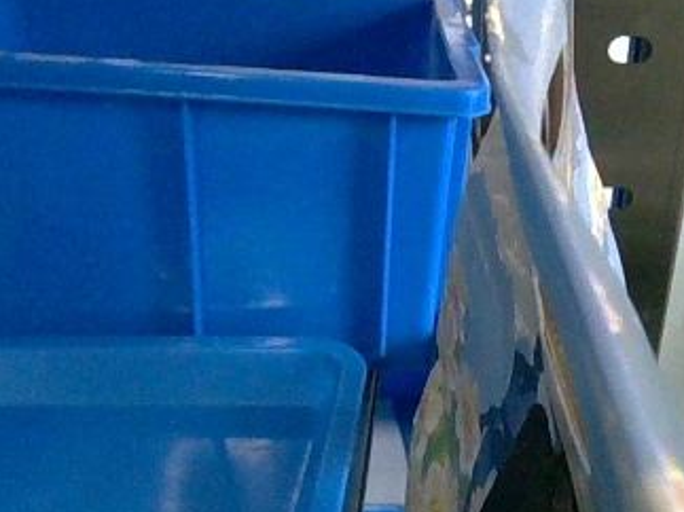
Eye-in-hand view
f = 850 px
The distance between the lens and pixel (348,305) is 46.4 cm.
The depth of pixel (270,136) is 42.5 cm.
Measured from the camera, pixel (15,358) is 46.9 cm away.
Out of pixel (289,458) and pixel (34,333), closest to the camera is pixel (289,458).
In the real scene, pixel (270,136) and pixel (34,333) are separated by 17.0 cm, point to point.
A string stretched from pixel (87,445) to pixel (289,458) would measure 9.8 cm.
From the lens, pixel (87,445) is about 43.4 cm away.
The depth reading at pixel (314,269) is 45.6 cm.
